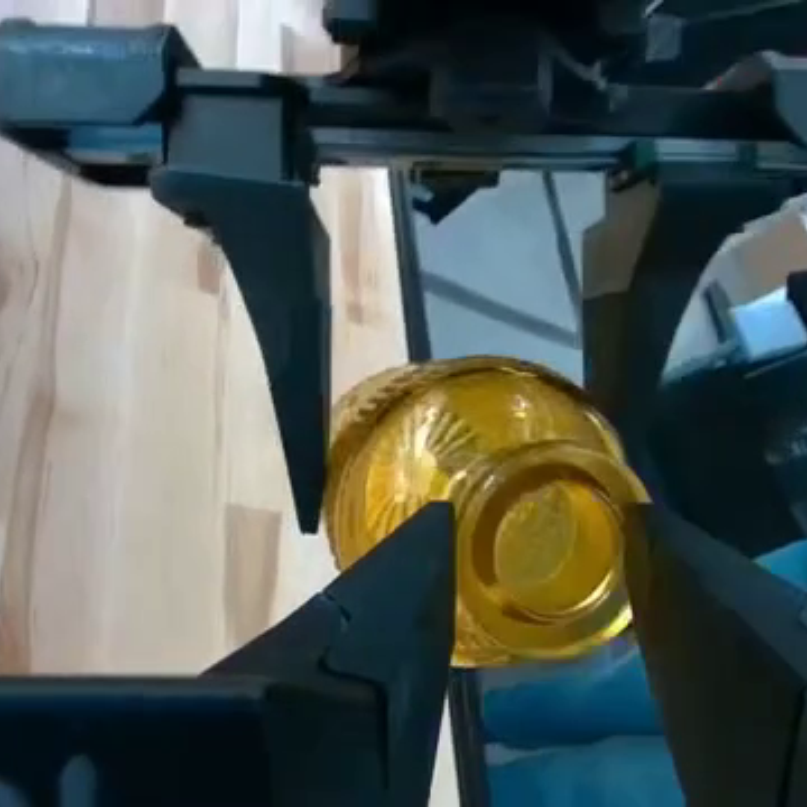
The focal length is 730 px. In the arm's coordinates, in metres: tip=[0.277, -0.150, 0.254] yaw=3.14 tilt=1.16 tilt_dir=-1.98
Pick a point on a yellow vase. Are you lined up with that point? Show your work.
Yellow vase: at (476, 433)
Where the gripper would land, going straight down: (553, 537)
Offset right in the image ≈ -0.005 m
Offset up in the image ≈ 0.023 m
Image right, in the arm's axes = (cos(yaw), sin(yaw)) = (cos(3.14), sin(3.14)) = (-1.000, 0.002)
Image up, in the arm's axes = (-sin(yaw), cos(yaw)) = (-0.002, -1.000)
Move = offset right × image right + offset up × image up = -0.005 × (-1.000, 0.002) + 0.023 × (-0.002, -1.000) = (0.005, -0.023) m
New position = tip + move = (0.277, -0.150) + (0.005, -0.023) = (0.282, -0.173) m
Length of the move = √(0.005² + (-0.023)²) = 0.024 m
Lined up (within 0.02 m)? 0.024 ≥ 0.02, so no
